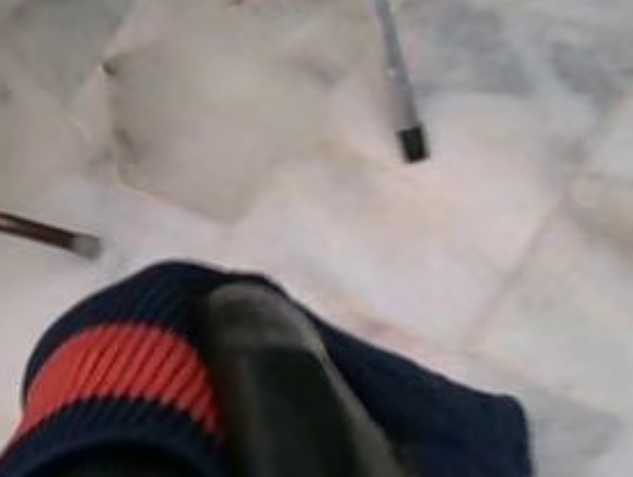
The distance between the lens and point (136, 35) is 114.8 centimeters.
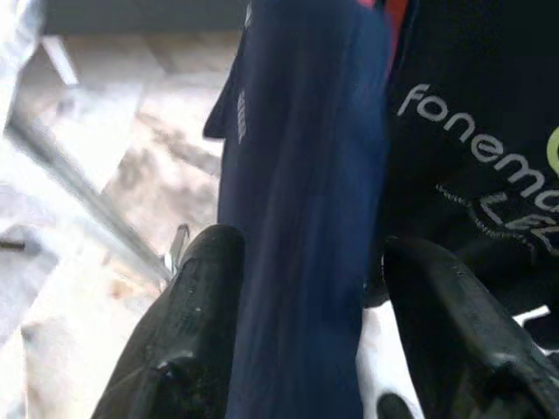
The distance between the lens and point (350, 257) is 9.1 centimeters.
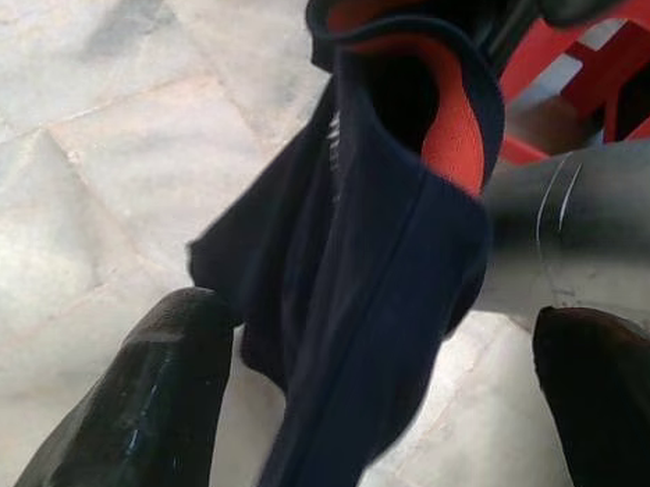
The distance between the lens and point (167, 93) is 90.2 centimeters.
